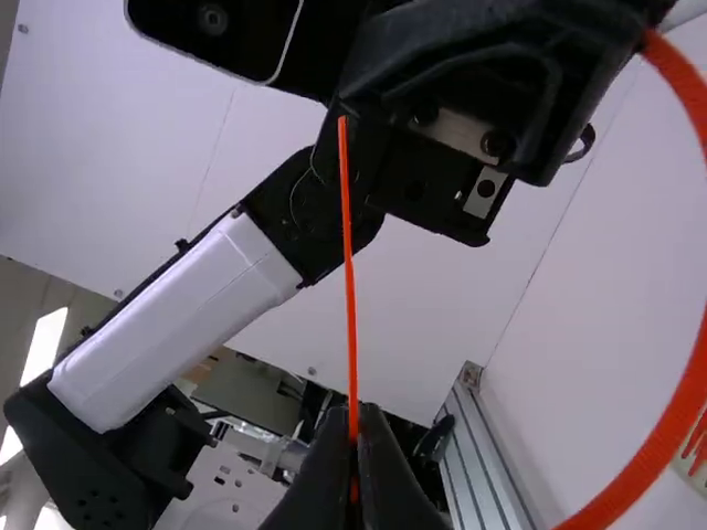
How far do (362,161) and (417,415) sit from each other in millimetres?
758

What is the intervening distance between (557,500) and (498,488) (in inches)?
2.96

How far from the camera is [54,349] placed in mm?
2791

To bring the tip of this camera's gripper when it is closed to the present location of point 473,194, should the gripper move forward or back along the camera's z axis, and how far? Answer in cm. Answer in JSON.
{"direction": "forward", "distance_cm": 4.8}

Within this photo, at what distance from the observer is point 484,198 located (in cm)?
14.3

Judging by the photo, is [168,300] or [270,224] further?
[168,300]

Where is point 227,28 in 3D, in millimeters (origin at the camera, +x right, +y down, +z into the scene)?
(-35, -65, 116)

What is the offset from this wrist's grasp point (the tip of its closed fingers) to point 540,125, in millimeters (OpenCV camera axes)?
(39, -66, -3)

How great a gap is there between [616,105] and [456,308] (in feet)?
1.370

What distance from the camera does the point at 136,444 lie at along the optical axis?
0.296 m

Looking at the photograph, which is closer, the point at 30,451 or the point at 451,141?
the point at 451,141

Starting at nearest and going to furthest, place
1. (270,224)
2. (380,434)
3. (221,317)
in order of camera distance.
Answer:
(380,434)
(270,224)
(221,317)

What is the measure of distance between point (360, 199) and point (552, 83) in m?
0.071

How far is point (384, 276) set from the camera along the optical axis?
76.3 centimetres

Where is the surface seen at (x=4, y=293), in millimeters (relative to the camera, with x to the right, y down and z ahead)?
(-1847, 121, 2262)

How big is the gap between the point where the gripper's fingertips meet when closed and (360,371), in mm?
723

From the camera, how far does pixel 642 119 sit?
61.6cm

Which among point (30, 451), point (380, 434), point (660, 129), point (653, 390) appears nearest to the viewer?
point (380, 434)

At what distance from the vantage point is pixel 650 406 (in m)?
0.407

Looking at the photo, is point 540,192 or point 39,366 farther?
point 39,366

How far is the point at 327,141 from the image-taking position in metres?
0.129

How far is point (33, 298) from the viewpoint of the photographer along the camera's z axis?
8.078 ft

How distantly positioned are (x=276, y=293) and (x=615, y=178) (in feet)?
1.930

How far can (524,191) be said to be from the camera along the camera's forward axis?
723mm

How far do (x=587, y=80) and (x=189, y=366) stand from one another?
255 millimetres

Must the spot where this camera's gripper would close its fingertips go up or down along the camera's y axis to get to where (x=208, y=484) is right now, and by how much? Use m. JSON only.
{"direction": "down", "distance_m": 0.121}

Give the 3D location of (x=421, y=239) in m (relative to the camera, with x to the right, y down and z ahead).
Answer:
(0.114, -0.053, 0.747)
